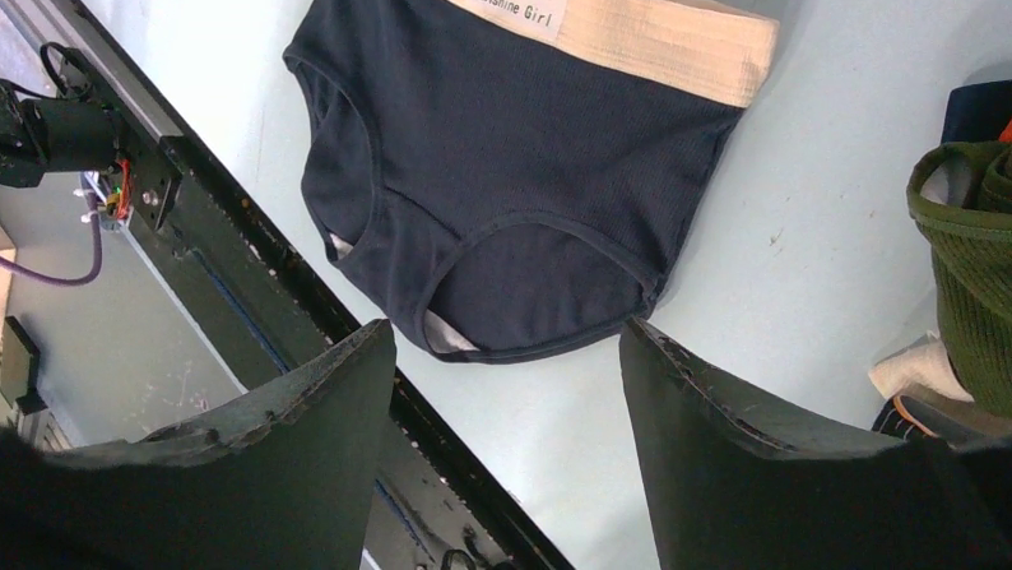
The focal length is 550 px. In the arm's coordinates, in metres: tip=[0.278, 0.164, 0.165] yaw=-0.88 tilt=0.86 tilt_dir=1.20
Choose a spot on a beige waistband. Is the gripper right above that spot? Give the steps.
Beige waistband: pixel (649, 31)
Spot straight below the gripper: (648, 260)
Offset right in the picture ≈ -0.005 m
Offset up in the picture ≈ 0.109 m
Picture right, in the arm's axes = (cos(yaw), sin(yaw)) = (cos(-0.88), sin(-0.88)) = (0.637, -0.771)
Picture up, in the arm's axes = (-sin(yaw), cos(yaw)) = (0.771, 0.637)
Move = offset right × picture right + offset up × picture up = -0.005 × (0.637, -0.771) + 0.109 × (0.771, 0.637) = (0.081, 0.073) m
Target = tip + move = (0.278, 0.164) + (0.081, 0.073) = (0.359, 0.237) m
Distance to move = √(0.081² + 0.073²) = 0.109 m
Lined up (within 0.02 m)? 0.109 ≥ 0.02, so no
